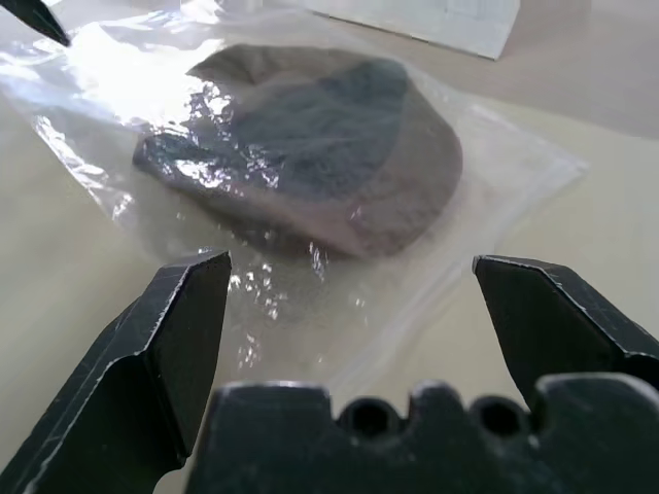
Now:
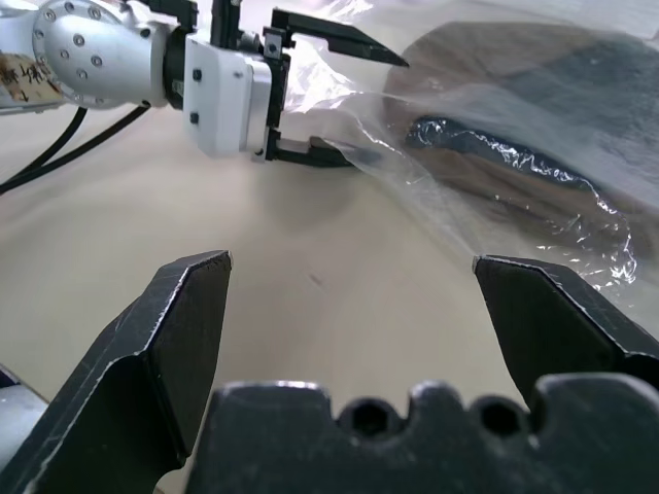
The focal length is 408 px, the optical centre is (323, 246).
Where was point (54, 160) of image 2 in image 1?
out of view
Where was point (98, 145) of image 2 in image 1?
out of view
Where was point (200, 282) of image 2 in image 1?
on the gripper
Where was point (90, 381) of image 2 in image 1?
on the gripper
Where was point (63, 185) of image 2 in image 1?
out of view
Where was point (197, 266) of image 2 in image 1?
on the gripper
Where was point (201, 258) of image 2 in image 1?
on the gripper
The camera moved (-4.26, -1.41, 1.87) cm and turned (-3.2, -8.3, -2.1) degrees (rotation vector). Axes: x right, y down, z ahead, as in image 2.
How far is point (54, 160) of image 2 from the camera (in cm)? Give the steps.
Match in image 1: out of view, so can't triangulate
Depth ≈ 26.7 cm
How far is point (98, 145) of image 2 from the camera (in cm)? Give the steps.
Match in image 1: out of view, so can't triangulate
Depth ≈ 27.2 cm
